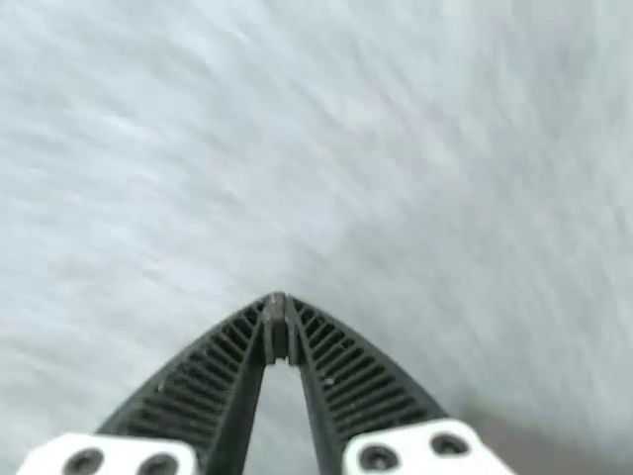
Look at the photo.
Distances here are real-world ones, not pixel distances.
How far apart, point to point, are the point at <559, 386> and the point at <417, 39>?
roughly 12.9 centimeters
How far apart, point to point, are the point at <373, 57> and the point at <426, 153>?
roughly 3.2 centimeters
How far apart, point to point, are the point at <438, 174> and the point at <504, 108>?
roughly 2.8 centimeters
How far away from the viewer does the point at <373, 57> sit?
I'd say 13.1 centimeters.
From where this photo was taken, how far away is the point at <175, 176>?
The camera is 12.8 centimeters from the point at <175, 176>.
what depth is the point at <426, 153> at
Estimated at 13.7 centimeters.
